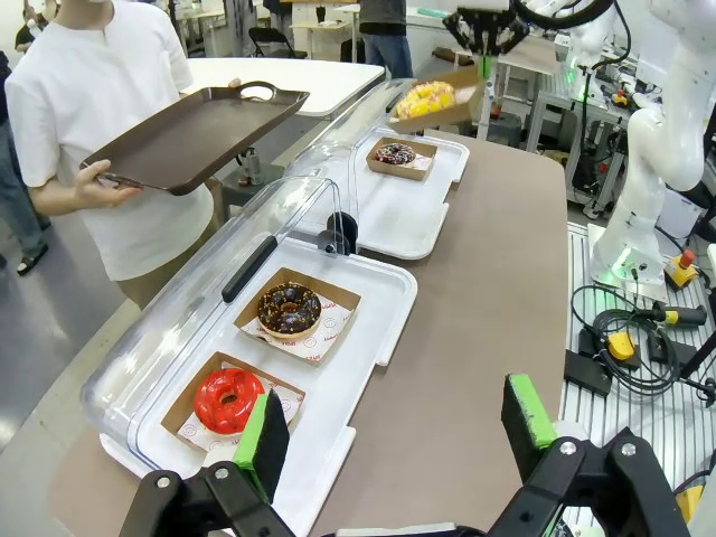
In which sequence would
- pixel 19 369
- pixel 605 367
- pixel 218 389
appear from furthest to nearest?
pixel 19 369, pixel 605 367, pixel 218 389

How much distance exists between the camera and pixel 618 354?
2.258 feet

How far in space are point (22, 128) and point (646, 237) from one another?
1259 millimetres

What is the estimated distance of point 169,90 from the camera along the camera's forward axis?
672mm

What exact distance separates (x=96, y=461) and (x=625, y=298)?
3.575ft

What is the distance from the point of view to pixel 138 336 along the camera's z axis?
0.370 m

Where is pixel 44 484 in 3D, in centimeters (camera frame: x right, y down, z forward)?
(-122.9, 82.6, 108.3)

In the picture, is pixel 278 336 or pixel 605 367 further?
pixel 605 367

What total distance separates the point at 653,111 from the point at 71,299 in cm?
245.6

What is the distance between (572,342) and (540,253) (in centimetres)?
20.2

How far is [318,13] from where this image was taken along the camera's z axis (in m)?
3.478

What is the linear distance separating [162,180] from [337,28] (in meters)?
3.644

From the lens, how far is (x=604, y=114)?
187.6 cm

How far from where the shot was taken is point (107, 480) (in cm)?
40.9

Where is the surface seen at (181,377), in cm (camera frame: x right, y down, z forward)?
(-23.9, 14.0, 50.4)

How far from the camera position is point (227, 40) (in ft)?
14.174

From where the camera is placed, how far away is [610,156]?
2.226 m

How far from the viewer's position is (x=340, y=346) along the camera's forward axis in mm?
563

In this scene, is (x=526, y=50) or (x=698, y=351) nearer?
(x=698, y=351)

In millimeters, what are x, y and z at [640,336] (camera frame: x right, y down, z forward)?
(633, 138, 747)

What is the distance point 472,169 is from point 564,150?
228.6cm

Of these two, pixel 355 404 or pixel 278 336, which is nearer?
pixel 355 404

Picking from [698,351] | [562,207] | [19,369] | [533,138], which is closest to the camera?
[698,351]
